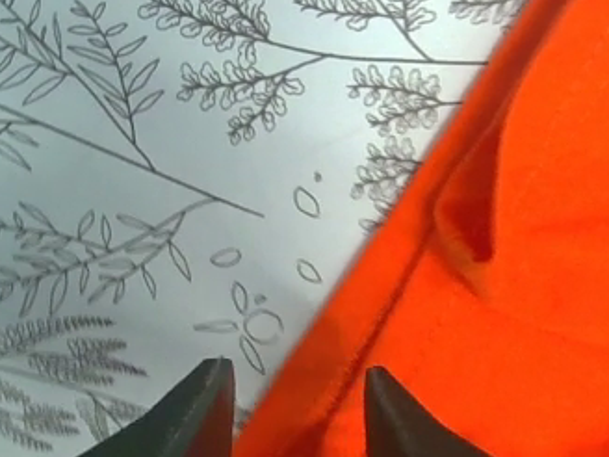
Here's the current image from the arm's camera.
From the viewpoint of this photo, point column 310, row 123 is 6 inches away.
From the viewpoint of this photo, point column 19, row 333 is 6 inches away.
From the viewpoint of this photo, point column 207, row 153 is 6 inches away.
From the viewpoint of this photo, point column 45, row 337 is 6 inches away.
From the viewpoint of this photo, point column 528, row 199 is 6 inches away.
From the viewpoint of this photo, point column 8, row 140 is 6 inches away.
